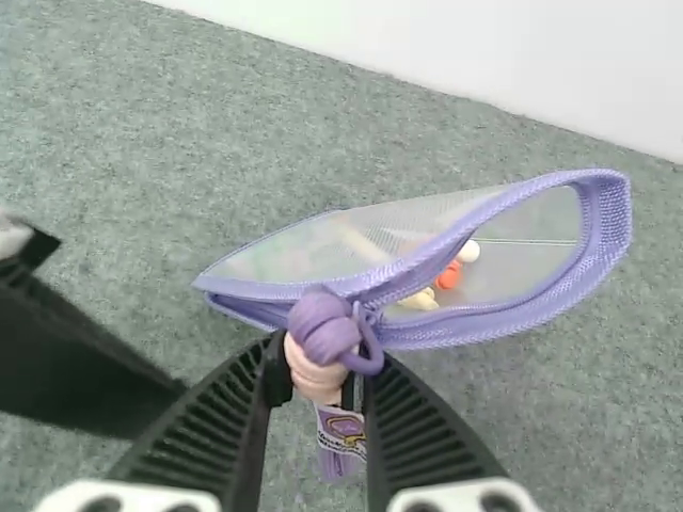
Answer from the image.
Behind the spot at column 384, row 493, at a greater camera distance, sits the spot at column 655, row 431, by 22.3cm.
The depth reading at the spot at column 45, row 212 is 32.7cm.
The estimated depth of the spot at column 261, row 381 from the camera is 11.2cm.
